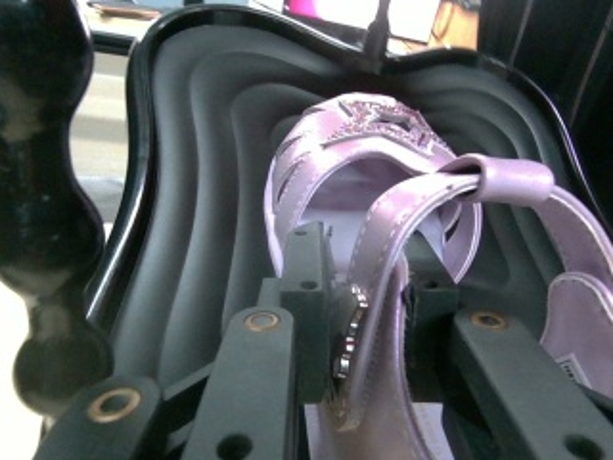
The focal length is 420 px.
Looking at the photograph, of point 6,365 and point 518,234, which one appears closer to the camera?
point 518,234

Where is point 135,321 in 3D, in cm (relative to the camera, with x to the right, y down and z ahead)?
(-6.4, 3.4, 15.5)

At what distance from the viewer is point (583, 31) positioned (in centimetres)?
128.4

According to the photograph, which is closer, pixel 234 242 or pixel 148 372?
pixel 148 372

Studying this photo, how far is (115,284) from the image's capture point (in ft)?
0.510

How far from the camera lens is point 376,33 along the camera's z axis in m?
0.257

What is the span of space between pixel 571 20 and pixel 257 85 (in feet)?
4.940

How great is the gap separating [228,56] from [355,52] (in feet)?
0.260

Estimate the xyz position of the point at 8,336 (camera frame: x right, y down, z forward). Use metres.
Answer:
(-0.209, 0.075, 0.293)

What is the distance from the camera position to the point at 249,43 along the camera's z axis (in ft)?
0.830

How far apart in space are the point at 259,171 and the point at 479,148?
15.0 cm

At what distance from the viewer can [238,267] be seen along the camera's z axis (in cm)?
17.7

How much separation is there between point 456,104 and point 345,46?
8.5 centimetres

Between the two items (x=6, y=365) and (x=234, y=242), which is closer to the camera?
(x=234, y=242)

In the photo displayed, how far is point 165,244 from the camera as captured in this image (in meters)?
0.177

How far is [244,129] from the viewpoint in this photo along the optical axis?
22.5cm

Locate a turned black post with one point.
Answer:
(29, 192)

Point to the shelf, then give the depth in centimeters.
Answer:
[196,192], 19.5 centimeters

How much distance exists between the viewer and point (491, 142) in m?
0.271
